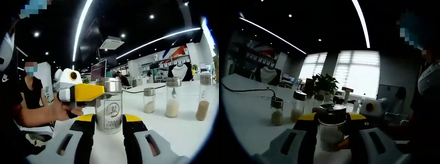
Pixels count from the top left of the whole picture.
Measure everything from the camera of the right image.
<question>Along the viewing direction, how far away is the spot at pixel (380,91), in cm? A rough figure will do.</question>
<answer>approximately 168 centimeters</answer>
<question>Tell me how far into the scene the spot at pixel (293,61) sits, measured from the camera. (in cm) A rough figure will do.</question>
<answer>approximately 480 centimeters</answer>
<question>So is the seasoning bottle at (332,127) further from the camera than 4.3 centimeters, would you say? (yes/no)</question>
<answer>yes</answer>
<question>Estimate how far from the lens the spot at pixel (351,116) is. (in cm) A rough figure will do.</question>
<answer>approximately 9 centimeters</answer>
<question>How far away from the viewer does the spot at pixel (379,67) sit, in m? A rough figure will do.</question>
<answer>approximately 2.08 meters</answer>
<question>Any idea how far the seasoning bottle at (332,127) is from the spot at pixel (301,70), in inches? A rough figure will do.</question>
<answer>approximately 176 inches</answer>
